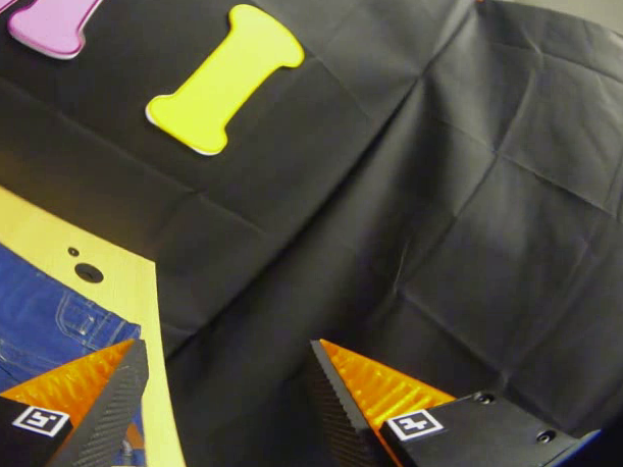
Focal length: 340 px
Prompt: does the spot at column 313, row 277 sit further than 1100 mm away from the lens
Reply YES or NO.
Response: NO

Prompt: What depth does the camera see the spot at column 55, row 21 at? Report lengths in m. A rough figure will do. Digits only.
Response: 0.26

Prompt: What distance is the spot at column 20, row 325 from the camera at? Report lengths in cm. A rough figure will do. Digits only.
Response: 25

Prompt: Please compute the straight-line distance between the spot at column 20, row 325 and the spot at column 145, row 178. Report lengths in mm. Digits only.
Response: 353

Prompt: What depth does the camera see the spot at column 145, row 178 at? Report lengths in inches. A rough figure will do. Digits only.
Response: 20

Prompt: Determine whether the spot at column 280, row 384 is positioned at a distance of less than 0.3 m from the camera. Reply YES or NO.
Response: NO

